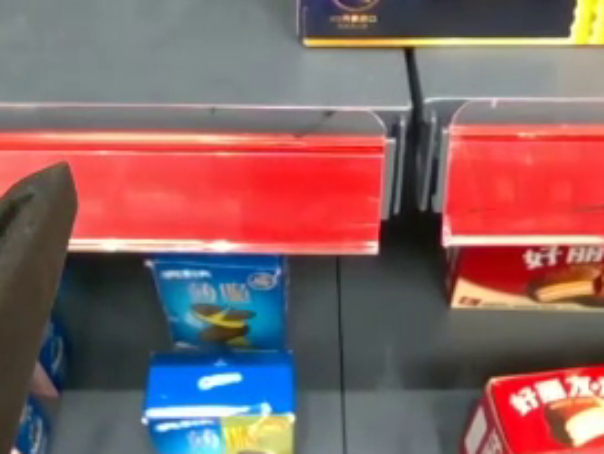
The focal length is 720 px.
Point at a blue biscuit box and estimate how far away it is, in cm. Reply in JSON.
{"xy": [217, 404], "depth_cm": 47.0}
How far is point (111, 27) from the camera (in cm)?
25.6
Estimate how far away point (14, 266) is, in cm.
9.7
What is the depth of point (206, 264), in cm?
51.0
